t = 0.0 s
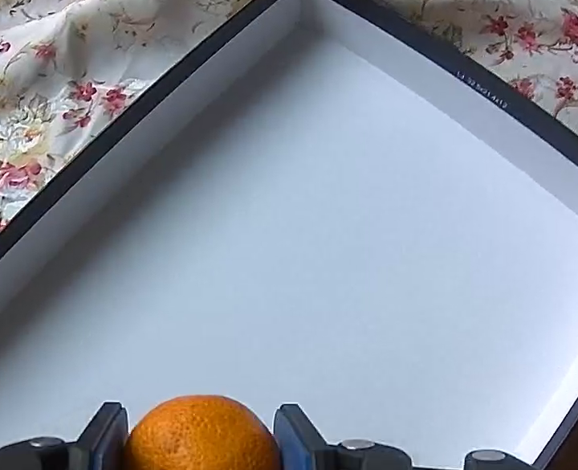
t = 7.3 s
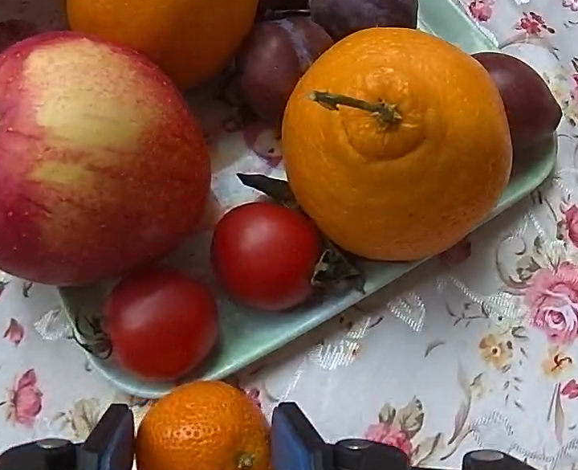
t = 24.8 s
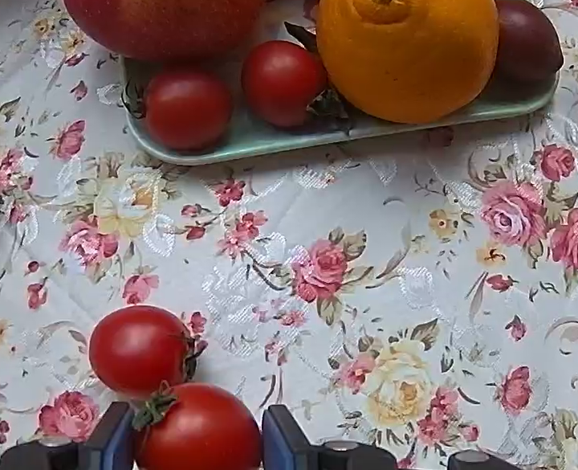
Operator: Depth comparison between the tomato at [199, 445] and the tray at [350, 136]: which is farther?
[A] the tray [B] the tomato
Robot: [A]
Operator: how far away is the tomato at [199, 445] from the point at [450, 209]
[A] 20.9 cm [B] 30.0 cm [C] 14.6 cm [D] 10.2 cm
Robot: [C]
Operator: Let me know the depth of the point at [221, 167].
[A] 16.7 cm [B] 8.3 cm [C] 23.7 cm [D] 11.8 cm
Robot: [C]
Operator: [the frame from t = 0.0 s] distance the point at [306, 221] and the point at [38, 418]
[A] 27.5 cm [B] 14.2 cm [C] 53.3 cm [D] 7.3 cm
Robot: [B]
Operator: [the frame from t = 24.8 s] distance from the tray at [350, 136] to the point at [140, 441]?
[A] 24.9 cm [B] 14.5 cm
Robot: [B]
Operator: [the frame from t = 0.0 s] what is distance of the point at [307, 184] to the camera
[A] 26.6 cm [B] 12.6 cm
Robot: [A]
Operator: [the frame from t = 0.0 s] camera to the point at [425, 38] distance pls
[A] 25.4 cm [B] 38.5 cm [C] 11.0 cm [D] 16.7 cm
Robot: [A]
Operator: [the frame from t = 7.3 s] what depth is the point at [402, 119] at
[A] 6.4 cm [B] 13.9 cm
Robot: [B]
